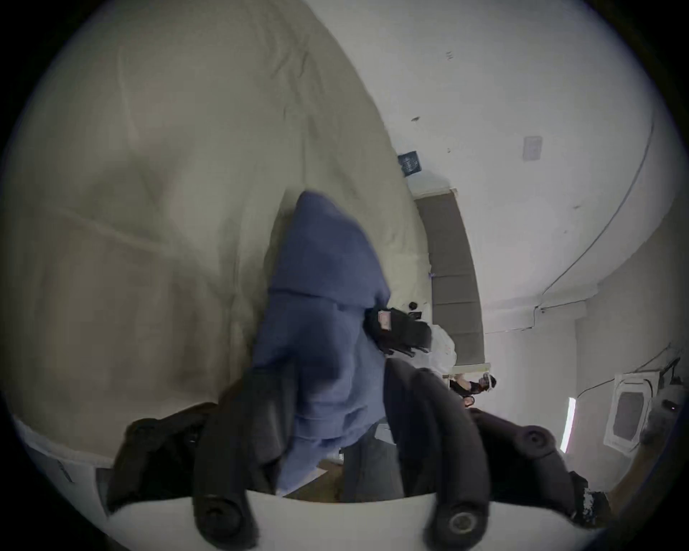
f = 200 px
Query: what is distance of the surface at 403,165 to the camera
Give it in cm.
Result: 118.0cm
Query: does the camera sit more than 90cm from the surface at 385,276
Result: no
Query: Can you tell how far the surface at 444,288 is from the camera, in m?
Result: 1.028m
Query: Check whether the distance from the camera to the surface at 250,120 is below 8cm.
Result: no
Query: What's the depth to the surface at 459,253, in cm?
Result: 106.7cm
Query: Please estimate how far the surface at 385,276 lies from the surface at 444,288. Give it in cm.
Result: 80.2cm
